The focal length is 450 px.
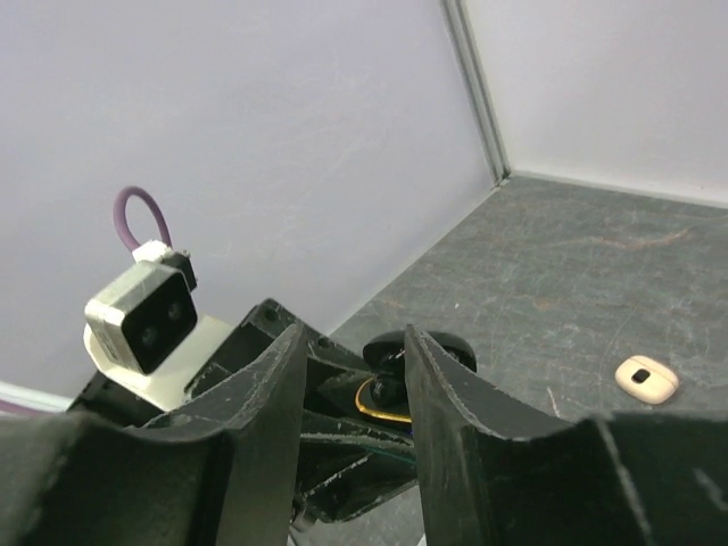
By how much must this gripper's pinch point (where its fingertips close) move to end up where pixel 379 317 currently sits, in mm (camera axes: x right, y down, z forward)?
(31, 53, 595)

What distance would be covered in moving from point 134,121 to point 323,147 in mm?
281

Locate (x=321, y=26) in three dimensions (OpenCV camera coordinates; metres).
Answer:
(-0.062, -0.376, 0.672)

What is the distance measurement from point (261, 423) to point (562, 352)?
0.55 metres

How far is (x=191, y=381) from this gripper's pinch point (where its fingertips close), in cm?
11.0

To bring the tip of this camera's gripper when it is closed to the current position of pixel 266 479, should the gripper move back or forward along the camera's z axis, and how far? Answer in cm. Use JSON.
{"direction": "back", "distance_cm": 6.8}

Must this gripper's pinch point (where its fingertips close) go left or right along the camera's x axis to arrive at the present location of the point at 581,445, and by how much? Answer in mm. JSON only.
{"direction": "right", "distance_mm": 21}

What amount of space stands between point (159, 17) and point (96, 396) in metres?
0.52

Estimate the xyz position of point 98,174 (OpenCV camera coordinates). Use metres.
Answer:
(-0.346, -0.130, 0.578)

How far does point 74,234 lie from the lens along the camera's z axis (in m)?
0.58

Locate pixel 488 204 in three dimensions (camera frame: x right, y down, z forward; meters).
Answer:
(0.244, -0.134, 0.855)

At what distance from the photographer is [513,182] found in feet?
2.87

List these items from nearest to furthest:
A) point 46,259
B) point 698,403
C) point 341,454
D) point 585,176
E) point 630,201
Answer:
point 341,454 → point 698,403 → point 46,259 → point 630,201 → point 585,176

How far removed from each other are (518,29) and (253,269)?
1.911 feet

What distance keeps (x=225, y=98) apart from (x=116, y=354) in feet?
1.72

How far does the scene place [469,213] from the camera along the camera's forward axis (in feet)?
2.83

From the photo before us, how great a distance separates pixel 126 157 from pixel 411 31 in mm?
501

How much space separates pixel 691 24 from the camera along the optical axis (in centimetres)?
53.4

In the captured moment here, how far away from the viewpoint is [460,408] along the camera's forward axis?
8.0 centimetres

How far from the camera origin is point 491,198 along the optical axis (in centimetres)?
86.8

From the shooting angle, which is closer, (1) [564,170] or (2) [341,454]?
(2) [341,454]

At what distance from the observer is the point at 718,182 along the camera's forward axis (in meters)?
0.62

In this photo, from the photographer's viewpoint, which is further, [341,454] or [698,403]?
[698,403]

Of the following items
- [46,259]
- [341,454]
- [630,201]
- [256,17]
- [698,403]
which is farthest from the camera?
[630,201]

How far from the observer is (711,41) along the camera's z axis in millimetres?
529

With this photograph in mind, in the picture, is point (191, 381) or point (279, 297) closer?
point (191, 381)

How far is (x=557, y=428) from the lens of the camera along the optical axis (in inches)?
2.65
